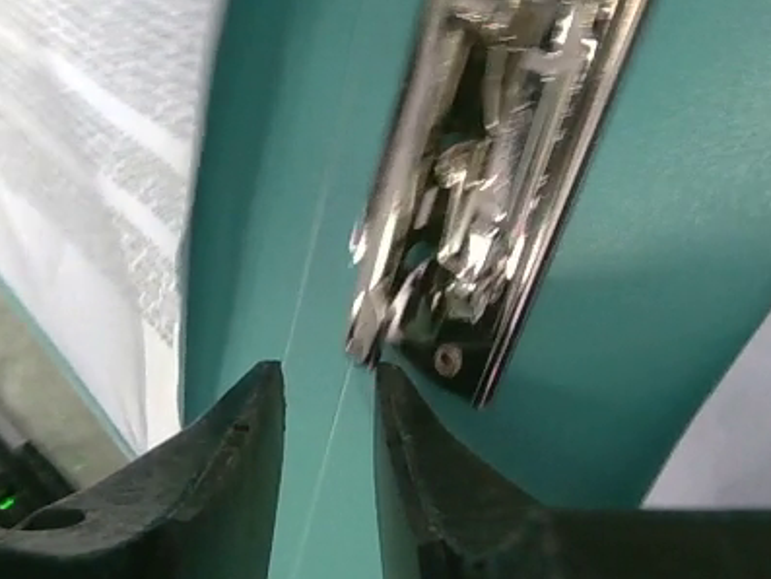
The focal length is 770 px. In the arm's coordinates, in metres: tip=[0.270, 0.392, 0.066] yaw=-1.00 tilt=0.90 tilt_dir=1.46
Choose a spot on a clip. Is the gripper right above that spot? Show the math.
Clip: at (513, 119)
Spot straight below the gripper: (446, 327)
Offset right in the picture ≈ 0.015 m
Offset up in the picture ≈ 0.049 m
Picture right, in the arm's axes = (cos(yaw), sin(yaw)) = (cos(-1.00), sin(-1.00)) = (0.540, -0.841)
Picture up, in the arm's axes = (-sin(yaw), cos(yaw)) = (0.841, 0.540)
Move = offset right × picture right + offset up × picture up = 0.015 × (0.540, -0.841) + 0.049 × (0.841, 0.540) = (0.049, 0.014) m
Goal = tip + move = (0.270, 0.392) + (0.049, 0.014) = (0.319, 0.406) m
Length of the move = √(0.049² + 0.014²) = 0.051 m
Lined up (within 0.02 m)? 0.051 ≥ 0.02, so no
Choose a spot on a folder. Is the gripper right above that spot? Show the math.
Folder: at (766, 119)
Spot straight below the gripper: (446, 327)
Offset right in the picture ≈ 0.059 m
Offset up in the picture ≈ 0.053 m
Picture right, in the arm's axes = (cos(yaw), sin(yaw)) = (cos(-1.00), sin(-1.00)) = (0.540, -0.841)
Picture up, in the arm's axes = (-sin(yaw), cos(yaw)) = (0.841, 0.540)
Move = offset right × picture right + offset up × picture up = 0.059 × (0.540, -0.841) + 0.053 × (0.841, 0.540) = (0.076, -0.021) m
Goal = tip + move = (0.270, 0.392) + (0.076, -0.021) = (0.346, 0.371) m
Length of the move = √(0.076² + (-0.021)²) = 0.079 m
Lined up (within 0.02 m)? 0.079 ≥ 0.02, so no
